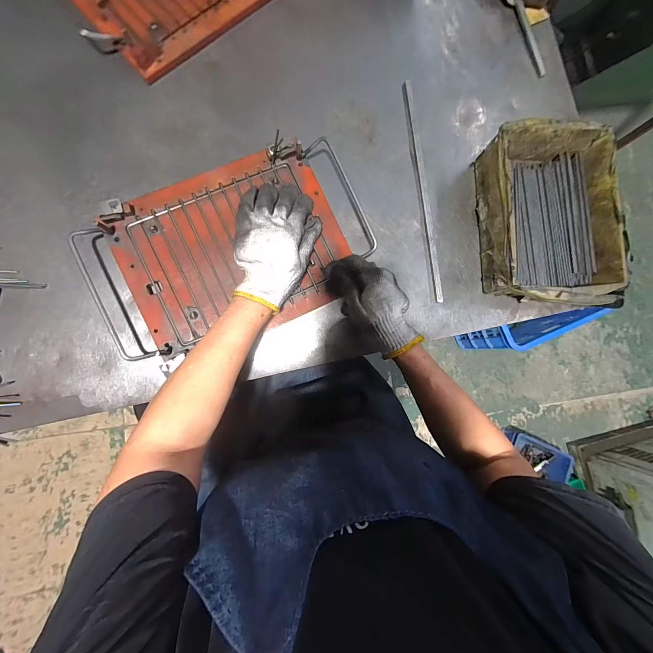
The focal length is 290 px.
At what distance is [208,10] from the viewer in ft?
1.46

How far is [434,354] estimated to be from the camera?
1.17 m

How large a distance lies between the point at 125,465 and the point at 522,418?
4.462 ft

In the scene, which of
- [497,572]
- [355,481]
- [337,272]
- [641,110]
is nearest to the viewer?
[497,572]

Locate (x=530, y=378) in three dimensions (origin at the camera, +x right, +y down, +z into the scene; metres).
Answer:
(0.836, 0.215, 1.210)

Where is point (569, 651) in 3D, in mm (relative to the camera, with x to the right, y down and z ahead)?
(125, 166, 151)

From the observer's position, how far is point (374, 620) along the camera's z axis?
0.17 metres

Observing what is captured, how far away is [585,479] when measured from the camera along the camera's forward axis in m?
1.11

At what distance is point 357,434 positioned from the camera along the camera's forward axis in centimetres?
32.4

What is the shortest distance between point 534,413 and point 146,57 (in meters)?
1.51

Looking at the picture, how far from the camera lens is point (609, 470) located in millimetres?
1039

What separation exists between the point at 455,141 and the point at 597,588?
0.56m

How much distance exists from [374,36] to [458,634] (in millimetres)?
712

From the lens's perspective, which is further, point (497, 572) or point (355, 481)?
point (355, 481)

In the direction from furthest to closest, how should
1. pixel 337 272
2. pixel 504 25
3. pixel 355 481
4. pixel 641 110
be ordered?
pixel 641 110 > pixel 504 25 > pixel 337 272 > pixel 355 481

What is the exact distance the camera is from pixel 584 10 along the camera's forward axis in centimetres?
129.8

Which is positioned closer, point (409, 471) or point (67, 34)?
point (409, 471)

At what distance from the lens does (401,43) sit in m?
0.48

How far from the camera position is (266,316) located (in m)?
0.37

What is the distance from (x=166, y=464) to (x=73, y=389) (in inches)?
9.90

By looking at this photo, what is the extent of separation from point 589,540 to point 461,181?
1.558 ft

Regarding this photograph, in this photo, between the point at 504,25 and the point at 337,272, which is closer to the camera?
the point at 337,272

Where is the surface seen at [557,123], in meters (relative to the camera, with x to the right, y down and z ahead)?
(0.330, -0.289, 0.421)
